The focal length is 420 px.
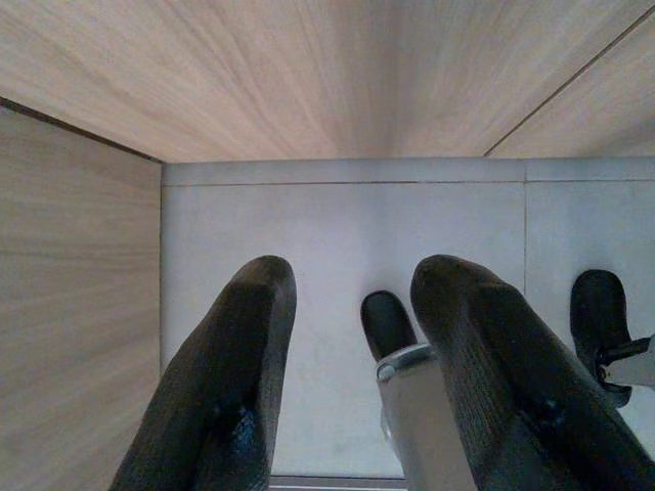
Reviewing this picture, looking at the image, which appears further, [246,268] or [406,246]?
[406,246]

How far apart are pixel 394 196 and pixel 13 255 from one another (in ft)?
1.589

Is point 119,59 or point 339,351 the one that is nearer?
point 119,59

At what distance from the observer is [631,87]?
0.330 meters

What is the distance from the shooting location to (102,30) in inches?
9.91

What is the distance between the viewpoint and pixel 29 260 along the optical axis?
1.366 ft

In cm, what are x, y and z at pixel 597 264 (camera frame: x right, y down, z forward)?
(40.1, 2.8, 62.4)

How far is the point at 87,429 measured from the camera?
19.79 inches

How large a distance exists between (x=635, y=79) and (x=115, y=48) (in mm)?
375

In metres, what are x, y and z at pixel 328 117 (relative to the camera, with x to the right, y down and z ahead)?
(-0.003, -0.131, 0.422)

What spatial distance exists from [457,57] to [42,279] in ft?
1.466

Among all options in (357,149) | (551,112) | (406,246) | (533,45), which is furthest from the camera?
(406,246)

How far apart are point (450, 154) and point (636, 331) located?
14.97 inches

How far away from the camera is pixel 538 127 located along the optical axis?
44.3cm

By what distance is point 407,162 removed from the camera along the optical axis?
0.647m

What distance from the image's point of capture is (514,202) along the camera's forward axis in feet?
2.085

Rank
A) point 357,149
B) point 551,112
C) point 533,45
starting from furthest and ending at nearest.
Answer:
point 357,149 → point 551,112 → point 533,45

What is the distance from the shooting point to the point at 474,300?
0.073 metres

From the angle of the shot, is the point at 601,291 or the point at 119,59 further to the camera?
the point at 601,291

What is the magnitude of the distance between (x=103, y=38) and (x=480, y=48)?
0.789 feet

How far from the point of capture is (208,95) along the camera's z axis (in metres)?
0.359

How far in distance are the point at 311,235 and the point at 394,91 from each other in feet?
1.146

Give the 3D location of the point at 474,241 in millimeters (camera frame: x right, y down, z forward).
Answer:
(222, -6, 644)
